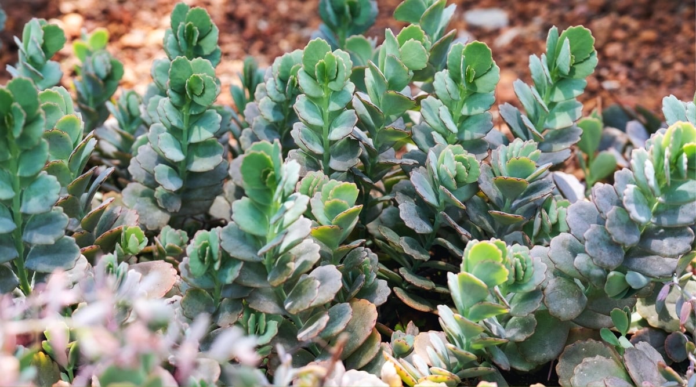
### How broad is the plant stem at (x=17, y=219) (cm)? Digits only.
0.5

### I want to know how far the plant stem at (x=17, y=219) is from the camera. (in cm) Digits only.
73.0

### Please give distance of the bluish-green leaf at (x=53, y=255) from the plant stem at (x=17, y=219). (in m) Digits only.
0.039

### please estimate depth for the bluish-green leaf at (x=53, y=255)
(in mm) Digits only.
751

